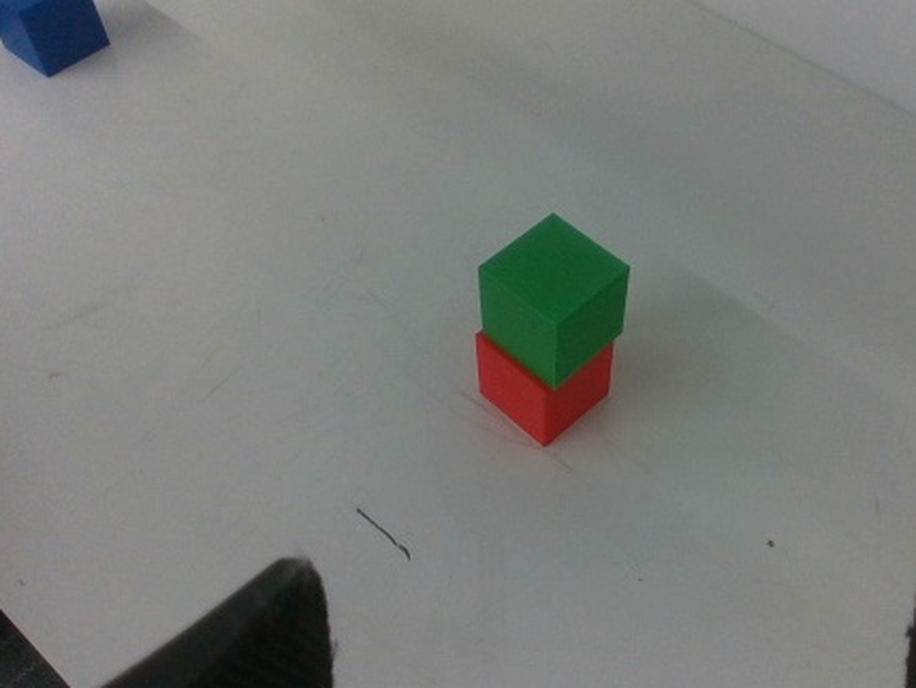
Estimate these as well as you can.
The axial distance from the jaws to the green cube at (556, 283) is 320 mm.
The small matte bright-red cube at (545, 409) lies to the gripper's left.
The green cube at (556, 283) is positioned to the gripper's left.
